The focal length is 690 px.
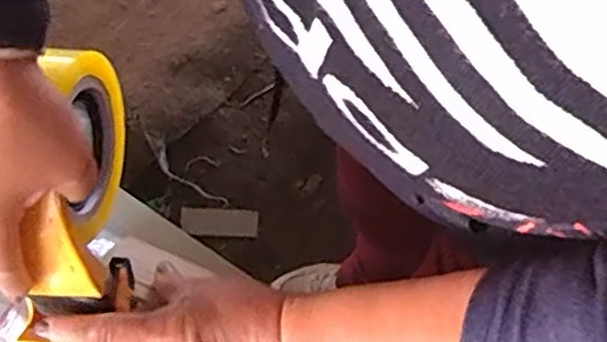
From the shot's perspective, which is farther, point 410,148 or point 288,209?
point 288,209

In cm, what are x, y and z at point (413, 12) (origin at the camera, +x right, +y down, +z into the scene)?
(3.0, -4.5, 20.0)

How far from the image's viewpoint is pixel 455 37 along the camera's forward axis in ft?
0.628

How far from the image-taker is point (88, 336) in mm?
392

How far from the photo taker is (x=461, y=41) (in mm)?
190

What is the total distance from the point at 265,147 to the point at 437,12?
130.5 cm

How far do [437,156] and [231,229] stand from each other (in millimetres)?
1185

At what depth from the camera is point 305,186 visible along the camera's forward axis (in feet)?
4.771

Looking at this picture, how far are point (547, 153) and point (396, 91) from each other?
0.051m

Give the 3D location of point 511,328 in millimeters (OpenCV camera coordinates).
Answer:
(91, 69, 313)

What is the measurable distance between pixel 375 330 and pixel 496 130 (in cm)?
18.6

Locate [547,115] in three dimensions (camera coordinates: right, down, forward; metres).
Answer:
(0.061, -0.014, 0.181)

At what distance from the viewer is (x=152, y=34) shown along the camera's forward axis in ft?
5.132

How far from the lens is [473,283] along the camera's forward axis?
1.128 ft

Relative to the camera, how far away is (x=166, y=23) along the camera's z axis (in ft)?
5.235

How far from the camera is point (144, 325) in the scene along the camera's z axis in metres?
0.394

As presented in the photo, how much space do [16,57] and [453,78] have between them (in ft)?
0.646

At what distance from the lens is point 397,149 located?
25.4 cm

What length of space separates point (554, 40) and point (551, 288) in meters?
0.174
